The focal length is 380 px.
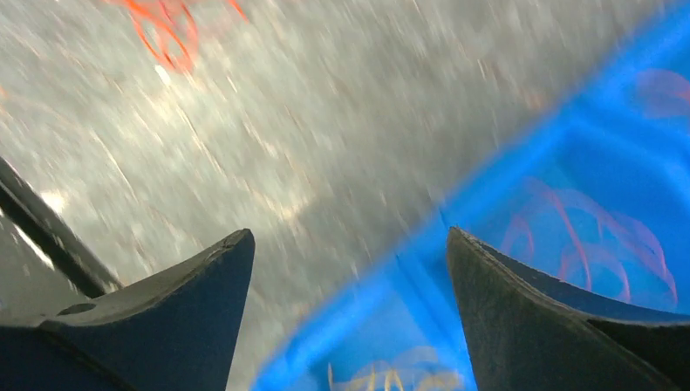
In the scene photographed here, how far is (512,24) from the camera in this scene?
0.28m

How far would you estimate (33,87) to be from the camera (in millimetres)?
301

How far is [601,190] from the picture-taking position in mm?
269

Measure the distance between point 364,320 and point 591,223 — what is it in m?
0.20

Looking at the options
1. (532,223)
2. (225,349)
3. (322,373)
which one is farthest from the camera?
(322,373)

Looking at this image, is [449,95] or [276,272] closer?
[449,95]

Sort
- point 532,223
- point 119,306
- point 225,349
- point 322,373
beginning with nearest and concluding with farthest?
point 119,306, point 225,349, point 532,223, point 322,373

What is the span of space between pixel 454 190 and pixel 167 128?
0.779 ft

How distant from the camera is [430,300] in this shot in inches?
9.07

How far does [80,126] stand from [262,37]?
165 millimetres

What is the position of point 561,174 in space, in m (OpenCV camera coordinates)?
(0.172, -0.017, 0.294)

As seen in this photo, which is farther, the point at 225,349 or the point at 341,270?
the point at 341,270

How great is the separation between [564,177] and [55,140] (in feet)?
1.35

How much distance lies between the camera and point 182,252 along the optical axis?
32.4 centimetres

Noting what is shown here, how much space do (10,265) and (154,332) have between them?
357 millimetres

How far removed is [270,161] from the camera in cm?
30.7

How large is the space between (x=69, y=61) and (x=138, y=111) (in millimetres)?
63

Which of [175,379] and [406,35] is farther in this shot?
[406,35]

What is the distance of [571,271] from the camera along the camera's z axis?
1.021 ft

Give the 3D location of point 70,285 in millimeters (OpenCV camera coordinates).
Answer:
(-240, 79, 332)

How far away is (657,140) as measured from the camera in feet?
0.64

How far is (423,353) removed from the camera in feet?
1.09

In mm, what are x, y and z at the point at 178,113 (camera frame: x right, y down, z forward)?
(-132, -66, 301)
